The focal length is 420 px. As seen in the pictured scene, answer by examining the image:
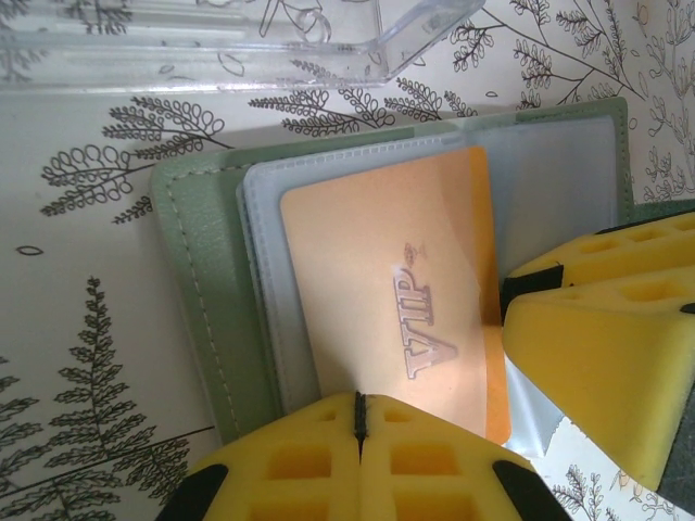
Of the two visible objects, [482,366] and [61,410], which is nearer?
[61,410]

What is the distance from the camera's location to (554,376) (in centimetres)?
9.2

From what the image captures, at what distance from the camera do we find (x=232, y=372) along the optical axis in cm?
8.5

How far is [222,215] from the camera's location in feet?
0.263

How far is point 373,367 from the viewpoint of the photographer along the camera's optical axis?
96mm

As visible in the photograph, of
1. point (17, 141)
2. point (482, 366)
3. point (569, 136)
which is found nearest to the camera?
point (17, 141)

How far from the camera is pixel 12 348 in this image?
68mm

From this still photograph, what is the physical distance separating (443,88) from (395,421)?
8.4cm

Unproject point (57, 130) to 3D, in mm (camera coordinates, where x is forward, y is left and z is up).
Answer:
(68, 48, 21)

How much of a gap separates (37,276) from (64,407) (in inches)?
0.91

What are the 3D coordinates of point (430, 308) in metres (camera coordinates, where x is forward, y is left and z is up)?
(0.101, -0.019, -0.011)

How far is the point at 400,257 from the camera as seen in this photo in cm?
9.5

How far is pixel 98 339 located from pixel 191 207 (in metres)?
0.028

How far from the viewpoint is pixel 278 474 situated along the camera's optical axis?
0.070m

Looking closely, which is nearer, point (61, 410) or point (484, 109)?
point (61, 410)

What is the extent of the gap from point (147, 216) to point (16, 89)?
1.04 inches

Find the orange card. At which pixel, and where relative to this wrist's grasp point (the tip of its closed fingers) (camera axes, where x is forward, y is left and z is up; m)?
(380,293), offset (0.000, -0.005, 0.027)

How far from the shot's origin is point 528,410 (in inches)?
4.97
